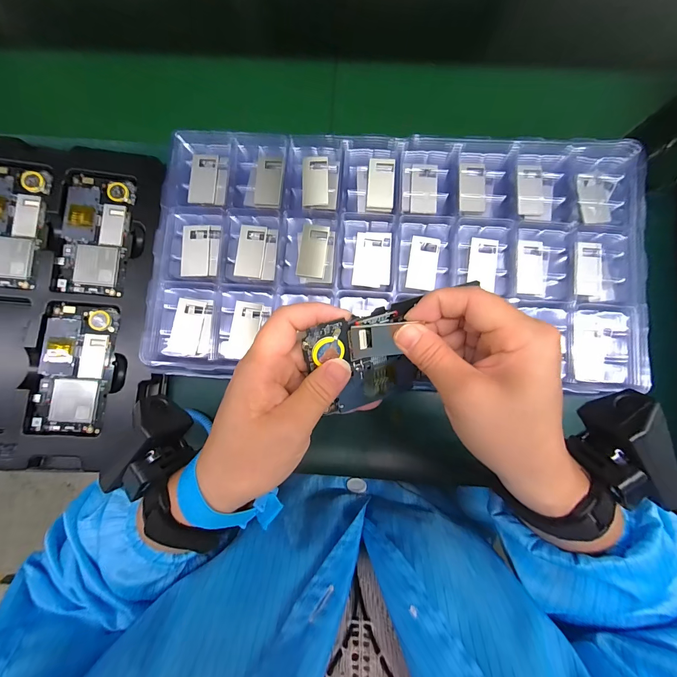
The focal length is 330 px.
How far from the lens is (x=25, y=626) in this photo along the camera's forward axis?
0.685 feet

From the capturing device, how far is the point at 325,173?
0.278m

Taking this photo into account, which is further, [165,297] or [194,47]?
[194,47]

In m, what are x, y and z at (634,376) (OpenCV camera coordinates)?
(0.227, 0.029, 0.251)

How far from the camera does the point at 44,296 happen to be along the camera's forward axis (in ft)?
1.089

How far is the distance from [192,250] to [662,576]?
38.1 cm

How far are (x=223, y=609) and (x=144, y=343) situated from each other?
0.183 metres

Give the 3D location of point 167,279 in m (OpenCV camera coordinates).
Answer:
(-0.139, -0.048, 0.266)

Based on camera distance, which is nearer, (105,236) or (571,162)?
(571,162)

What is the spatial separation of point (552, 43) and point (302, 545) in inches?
34.90

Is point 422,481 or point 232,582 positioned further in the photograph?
point 422,481

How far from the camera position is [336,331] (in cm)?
19.4

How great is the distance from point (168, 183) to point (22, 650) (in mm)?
328

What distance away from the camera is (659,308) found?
39.1 cm

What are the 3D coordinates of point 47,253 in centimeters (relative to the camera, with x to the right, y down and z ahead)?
(-30.2, -8.8, 33.9)

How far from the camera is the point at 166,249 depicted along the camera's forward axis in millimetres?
267

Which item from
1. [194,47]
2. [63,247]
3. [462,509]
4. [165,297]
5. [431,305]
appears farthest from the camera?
[194,47]

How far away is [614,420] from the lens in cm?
17.8

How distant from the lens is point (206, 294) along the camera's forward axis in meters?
0.271

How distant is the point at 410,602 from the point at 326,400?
12.6 centimetres

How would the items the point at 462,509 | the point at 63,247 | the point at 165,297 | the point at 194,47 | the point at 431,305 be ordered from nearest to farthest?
1. the point at 431,305
2. the point at 165,297
3. the point at 462,509
4. the point at 63,247
5. the point at 194,47

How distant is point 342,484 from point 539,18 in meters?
0.847

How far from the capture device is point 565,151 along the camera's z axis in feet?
0.885
